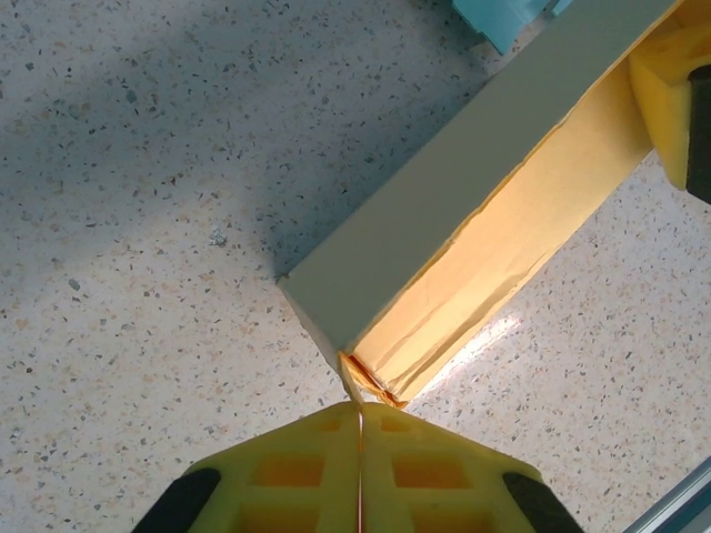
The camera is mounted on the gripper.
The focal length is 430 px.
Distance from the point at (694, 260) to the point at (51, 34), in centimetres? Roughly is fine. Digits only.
36
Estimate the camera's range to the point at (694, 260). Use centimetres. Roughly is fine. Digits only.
27
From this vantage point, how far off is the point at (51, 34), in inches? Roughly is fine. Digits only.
7
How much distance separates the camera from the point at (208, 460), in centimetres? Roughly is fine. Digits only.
7
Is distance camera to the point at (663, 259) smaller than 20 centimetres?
no
